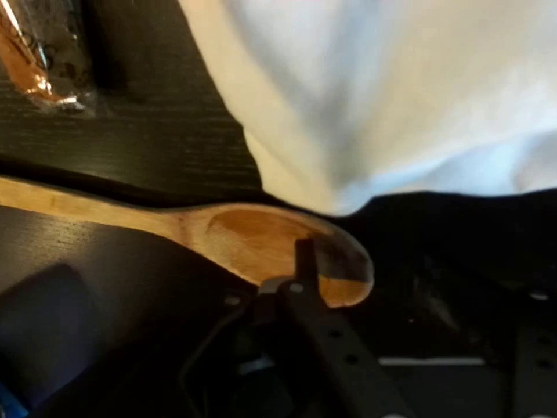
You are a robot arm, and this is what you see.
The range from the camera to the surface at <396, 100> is 3.8in.
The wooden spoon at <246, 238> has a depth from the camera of 7.3in.
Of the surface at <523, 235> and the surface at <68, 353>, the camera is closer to the surface at <523, 235>.
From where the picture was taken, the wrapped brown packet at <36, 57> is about 6.2in away.
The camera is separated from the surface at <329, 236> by 6.4in.
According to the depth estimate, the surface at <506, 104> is 3.5in from the camera.
